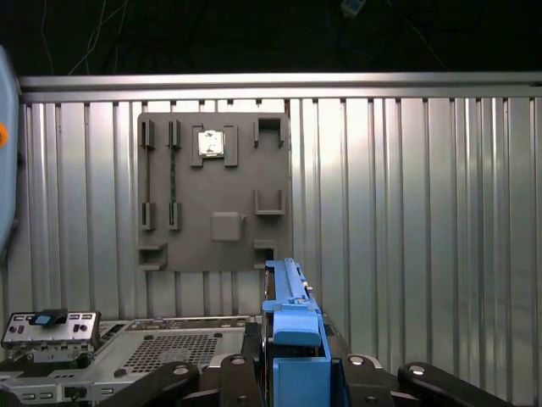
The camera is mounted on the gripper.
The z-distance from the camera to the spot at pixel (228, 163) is 44.8 centimetres.
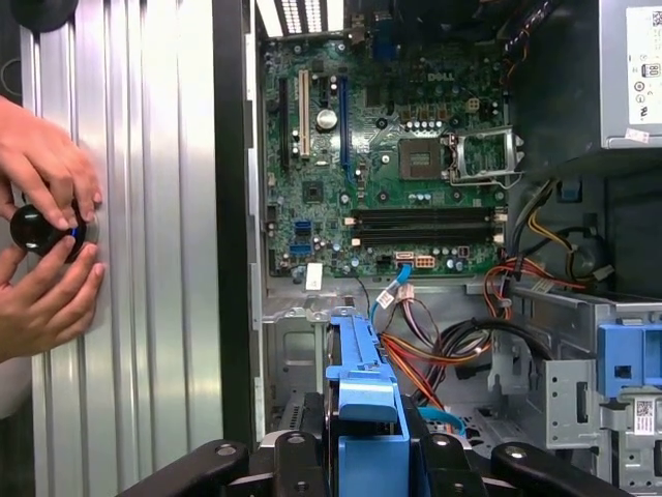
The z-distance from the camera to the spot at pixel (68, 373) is 44.4 centimetres.
